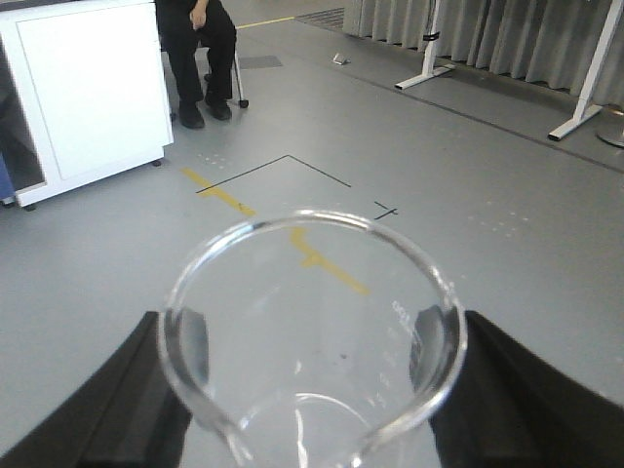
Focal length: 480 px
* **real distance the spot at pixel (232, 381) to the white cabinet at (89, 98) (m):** 1.9
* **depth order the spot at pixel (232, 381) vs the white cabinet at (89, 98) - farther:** white cabinet at (89, 98)
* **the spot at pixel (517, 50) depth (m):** 3.3
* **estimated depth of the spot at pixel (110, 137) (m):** 2.0
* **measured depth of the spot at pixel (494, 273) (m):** 1.7
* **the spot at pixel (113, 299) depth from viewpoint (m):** 1.5
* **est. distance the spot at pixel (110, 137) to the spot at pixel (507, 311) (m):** 1.7
